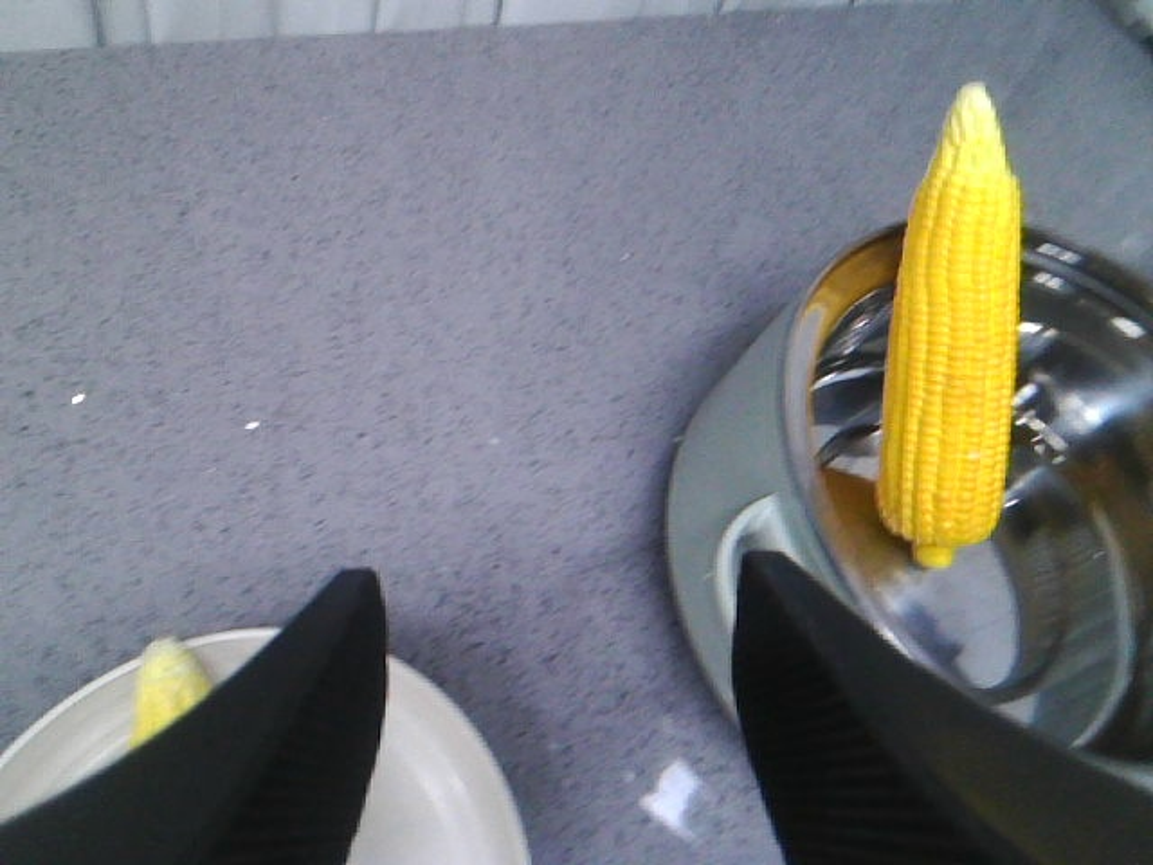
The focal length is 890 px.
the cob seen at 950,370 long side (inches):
8.1
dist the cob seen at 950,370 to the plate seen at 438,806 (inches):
9.9
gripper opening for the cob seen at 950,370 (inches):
1.9
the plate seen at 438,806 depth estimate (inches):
13.2
